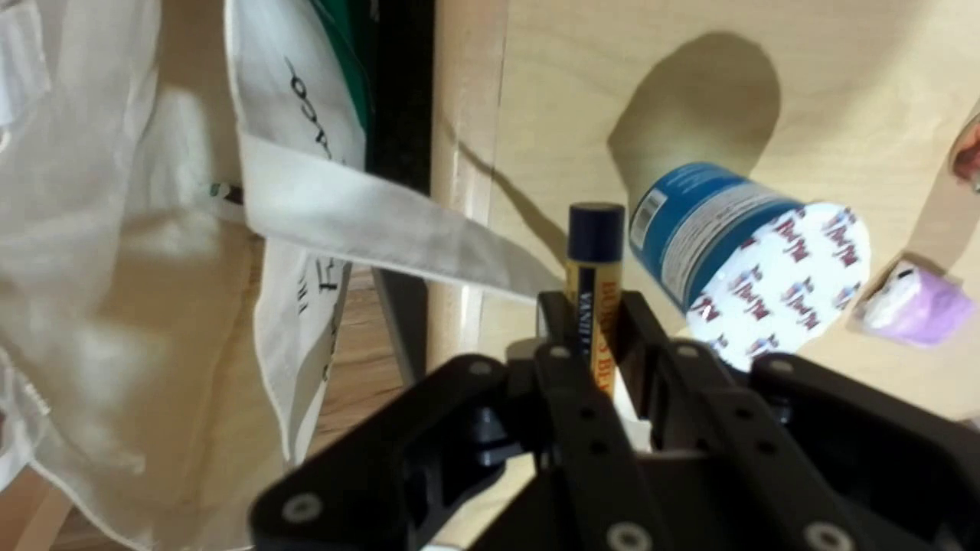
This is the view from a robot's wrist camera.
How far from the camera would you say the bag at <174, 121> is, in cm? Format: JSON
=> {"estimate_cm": 49}
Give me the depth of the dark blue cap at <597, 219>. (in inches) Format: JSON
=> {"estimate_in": 6}
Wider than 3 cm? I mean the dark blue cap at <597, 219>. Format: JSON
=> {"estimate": false}
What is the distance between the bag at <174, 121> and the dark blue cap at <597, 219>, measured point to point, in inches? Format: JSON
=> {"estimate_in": 19}
